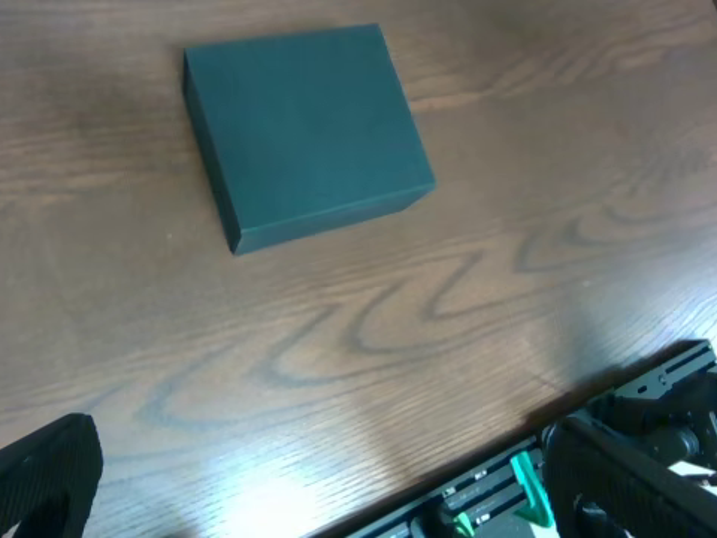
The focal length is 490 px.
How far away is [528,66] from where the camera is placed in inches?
26.64

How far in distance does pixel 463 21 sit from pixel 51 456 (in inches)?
27.77

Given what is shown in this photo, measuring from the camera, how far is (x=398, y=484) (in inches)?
19.76

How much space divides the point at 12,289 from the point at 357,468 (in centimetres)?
36.8

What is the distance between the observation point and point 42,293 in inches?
16.41

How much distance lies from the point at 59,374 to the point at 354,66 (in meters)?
0.401

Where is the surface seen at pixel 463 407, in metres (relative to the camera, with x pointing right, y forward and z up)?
(0.115, 0.545, -0.152)

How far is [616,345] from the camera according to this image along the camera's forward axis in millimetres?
637

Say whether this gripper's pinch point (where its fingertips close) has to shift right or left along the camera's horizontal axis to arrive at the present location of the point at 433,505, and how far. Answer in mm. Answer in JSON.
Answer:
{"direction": "right", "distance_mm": 84}

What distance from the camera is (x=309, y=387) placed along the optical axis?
0.488 m

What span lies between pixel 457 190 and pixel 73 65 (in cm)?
44.1

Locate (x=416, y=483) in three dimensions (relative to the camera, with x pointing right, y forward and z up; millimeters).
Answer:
(59, 509, -223)

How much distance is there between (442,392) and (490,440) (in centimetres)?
7.8

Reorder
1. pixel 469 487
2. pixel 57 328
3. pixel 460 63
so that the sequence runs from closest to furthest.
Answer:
pixel 57 328 → pixel 469 487 → pixel 460 63

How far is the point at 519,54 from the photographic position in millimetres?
676

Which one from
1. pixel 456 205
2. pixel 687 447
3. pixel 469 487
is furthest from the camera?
pixel 456 205

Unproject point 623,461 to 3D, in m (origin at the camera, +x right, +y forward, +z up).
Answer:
(0.040, 0.077, -0.029)

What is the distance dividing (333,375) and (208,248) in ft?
0.596

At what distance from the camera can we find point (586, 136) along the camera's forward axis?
2.260 ft

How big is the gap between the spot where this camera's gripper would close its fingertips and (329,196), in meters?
0.364

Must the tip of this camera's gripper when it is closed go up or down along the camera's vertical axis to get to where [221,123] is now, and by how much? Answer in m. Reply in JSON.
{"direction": "up", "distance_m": 0.163}

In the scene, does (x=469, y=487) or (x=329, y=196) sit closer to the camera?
(x=329, y=196)

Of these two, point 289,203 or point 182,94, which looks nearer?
point 289,203

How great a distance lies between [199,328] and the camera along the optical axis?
461mm

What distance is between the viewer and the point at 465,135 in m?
0.617

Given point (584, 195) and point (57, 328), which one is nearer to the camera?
point (57, 328)

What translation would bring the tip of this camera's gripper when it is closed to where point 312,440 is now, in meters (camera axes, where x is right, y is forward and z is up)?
(-0.037, 0.385, -0.136)
